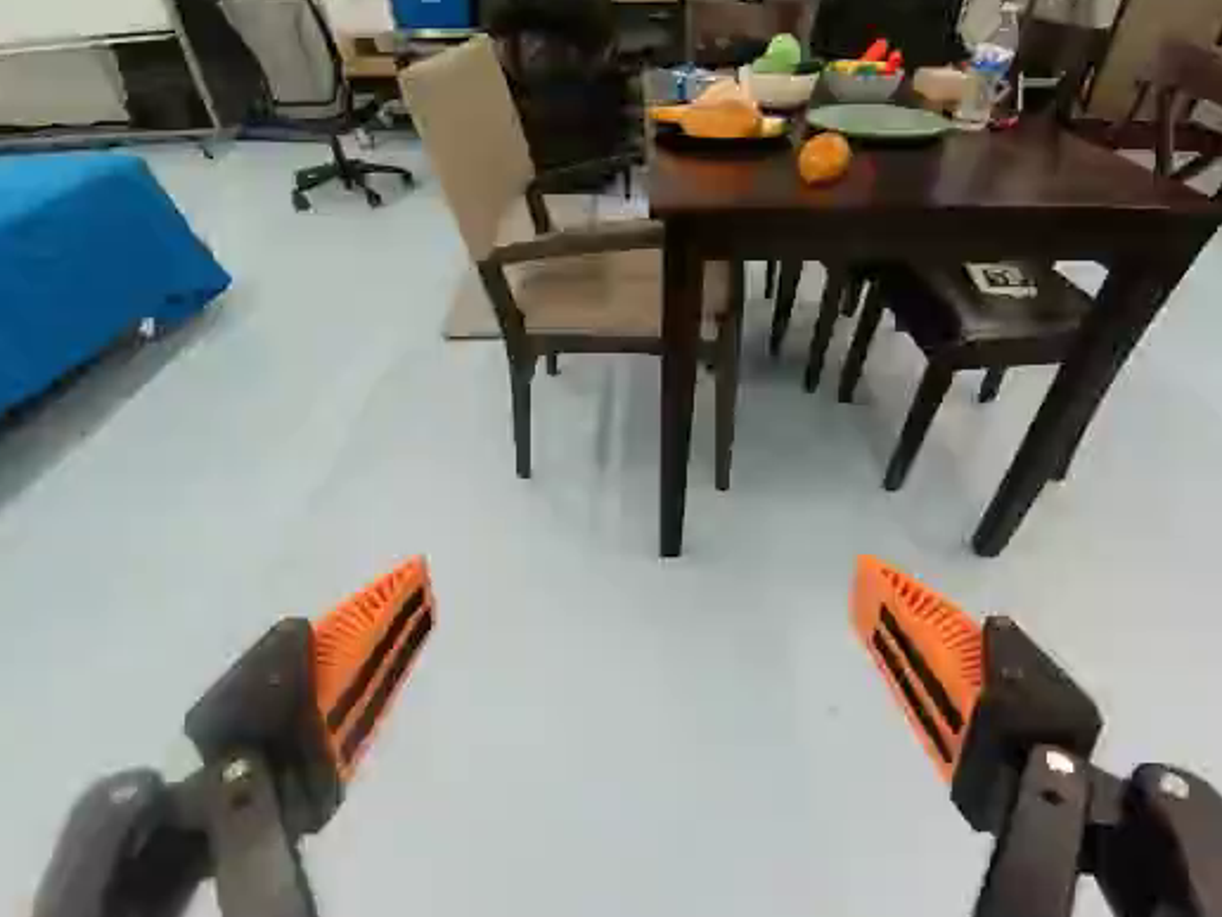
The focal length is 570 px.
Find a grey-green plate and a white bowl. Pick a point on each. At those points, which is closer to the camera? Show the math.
Grey-green plate: at (929, 126), depth ≈ 100.4 cm
White bowl: at (775, 91), depth ≈ 111.3 cm
Comparison: 100.4 < 111.3
Closer: grey-green plate
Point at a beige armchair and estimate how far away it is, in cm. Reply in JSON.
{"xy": [569, 287], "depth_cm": 115.2}
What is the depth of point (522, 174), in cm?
116.2
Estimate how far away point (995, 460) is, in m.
1.370
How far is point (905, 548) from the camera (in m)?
1.169
